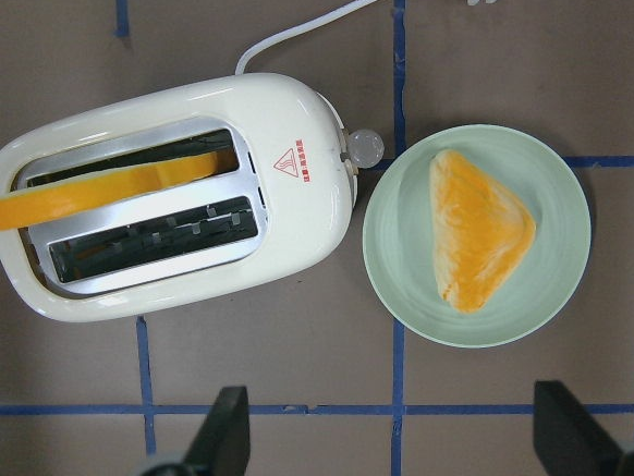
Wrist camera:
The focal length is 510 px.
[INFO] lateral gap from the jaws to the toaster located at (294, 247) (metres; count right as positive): -0.046
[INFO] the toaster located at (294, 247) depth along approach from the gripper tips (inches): 5.8
